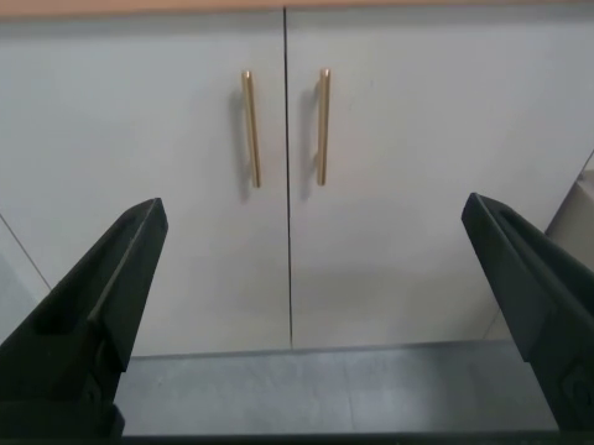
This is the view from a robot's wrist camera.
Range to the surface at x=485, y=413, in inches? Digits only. 32.8
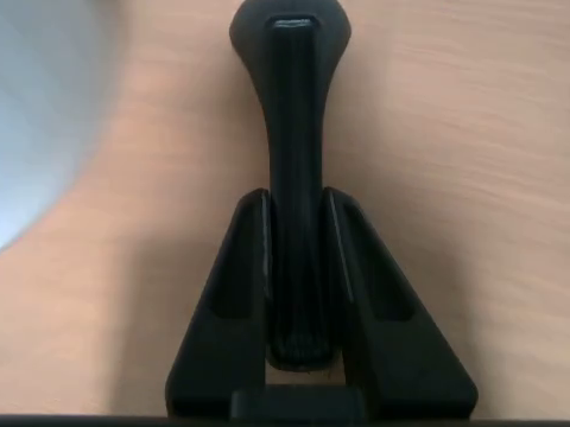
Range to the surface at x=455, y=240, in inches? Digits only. 5.8
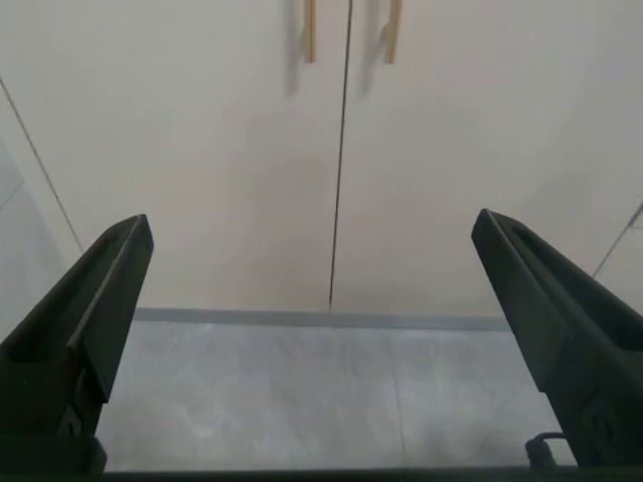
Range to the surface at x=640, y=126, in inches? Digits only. 21.3
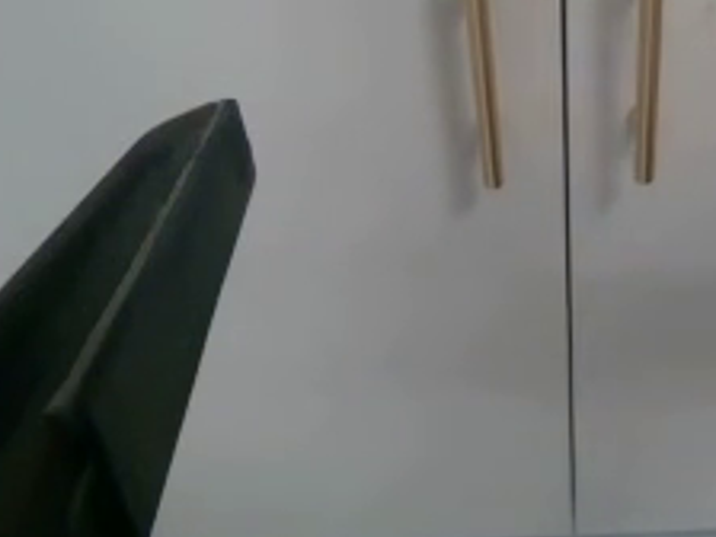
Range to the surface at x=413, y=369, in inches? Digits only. 27.7
